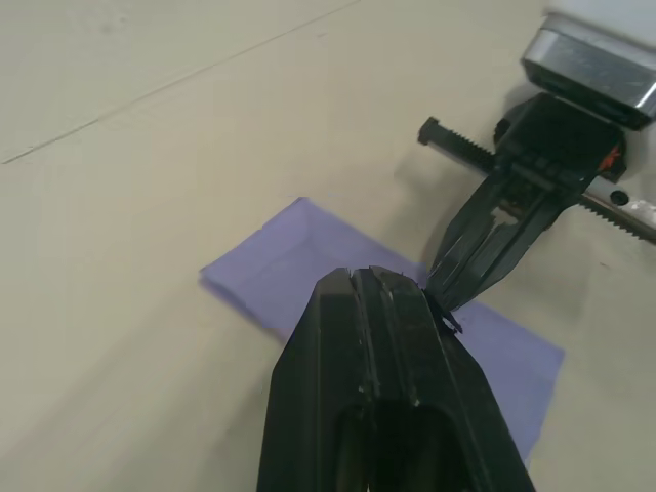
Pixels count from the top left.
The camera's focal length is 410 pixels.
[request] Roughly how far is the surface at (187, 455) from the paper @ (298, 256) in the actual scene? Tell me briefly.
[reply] Around 94mm.
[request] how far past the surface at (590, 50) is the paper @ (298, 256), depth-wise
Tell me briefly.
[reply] Roughly 74mm.
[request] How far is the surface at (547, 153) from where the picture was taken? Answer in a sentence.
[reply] It's 156mm away.
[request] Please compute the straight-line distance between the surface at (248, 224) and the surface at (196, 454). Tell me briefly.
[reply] Straight line: 105mm.
